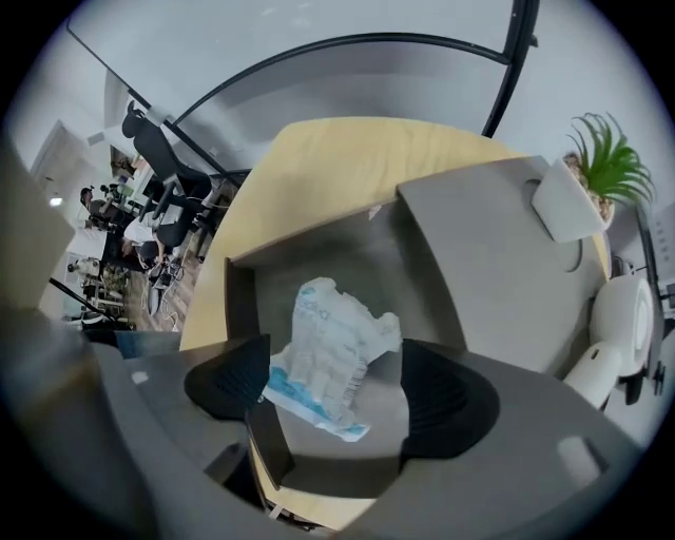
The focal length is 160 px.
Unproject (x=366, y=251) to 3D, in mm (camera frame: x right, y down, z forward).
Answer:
(27, -15, 149)

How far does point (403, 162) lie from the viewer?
0.165 meters

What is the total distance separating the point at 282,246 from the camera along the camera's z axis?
141mm

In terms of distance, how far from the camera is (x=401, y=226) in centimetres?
14.1

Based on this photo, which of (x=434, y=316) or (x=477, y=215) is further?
(x=434, y=316)

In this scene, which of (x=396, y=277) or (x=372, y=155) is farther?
(x=372, y=155)

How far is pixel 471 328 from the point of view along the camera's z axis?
69 mm

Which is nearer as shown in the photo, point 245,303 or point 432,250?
point 432,250

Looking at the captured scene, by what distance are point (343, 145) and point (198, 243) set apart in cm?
137.0

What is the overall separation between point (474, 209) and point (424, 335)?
0.103 metres

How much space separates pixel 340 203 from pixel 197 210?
4.264 feet

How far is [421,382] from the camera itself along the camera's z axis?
0.201 ft

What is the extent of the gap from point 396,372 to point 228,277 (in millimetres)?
173

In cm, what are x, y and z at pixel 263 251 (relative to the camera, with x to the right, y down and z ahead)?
(-7.1, -1.5, 14.1)

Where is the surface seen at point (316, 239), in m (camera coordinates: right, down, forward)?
(-0.019, -0.025, 0.141)

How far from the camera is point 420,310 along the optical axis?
0.124 metres

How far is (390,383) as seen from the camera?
11.2 centimetres

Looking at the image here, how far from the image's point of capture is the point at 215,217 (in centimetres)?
107.5

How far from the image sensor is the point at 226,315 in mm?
122

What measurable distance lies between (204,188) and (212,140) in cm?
41.9

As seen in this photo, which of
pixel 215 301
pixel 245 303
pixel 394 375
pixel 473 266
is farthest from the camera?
pixel 215 301

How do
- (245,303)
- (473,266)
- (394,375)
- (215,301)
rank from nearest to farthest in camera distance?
(473,266) < (394,375) < (245,303) < (215,301)

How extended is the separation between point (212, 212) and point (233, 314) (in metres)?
1.398
